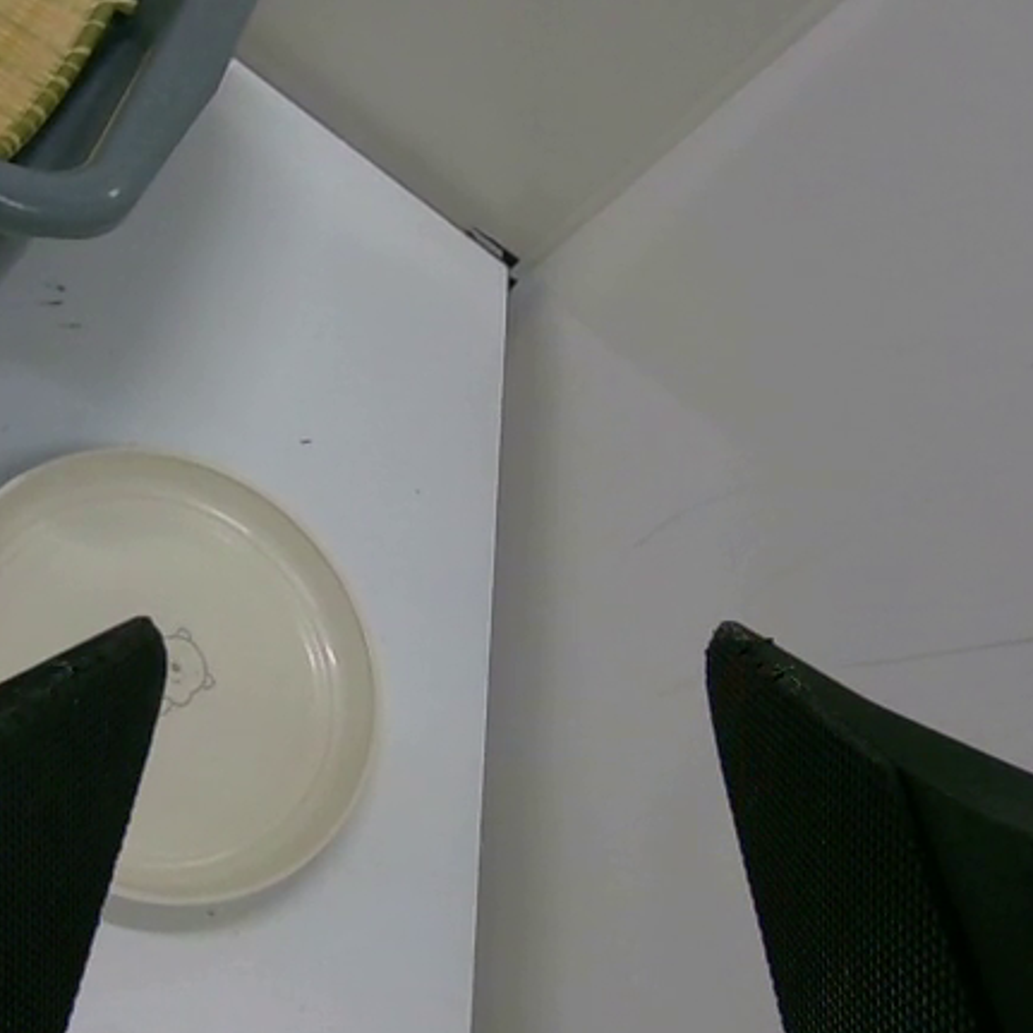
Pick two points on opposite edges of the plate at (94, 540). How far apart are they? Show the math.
Actual size ≈ 20.7 cm
Edges: (0, 489), (329, 840)
Size in the image = √((329 − 0)² + (840 − 489)²) = 481 px
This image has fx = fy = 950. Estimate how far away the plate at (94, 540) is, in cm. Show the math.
Distance from the camera = focal length × actual size ÷ size in the image = 950 × 20.7 ÷ 481 = 40.9 cm
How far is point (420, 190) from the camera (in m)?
0.76
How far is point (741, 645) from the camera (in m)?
0.13
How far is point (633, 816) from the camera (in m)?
0.45
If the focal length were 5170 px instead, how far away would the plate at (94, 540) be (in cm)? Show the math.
Distance from the camera = focal length × actual size ÷ size in the image = 5170 × 20.7 ÷ 481 = 222.5 cm
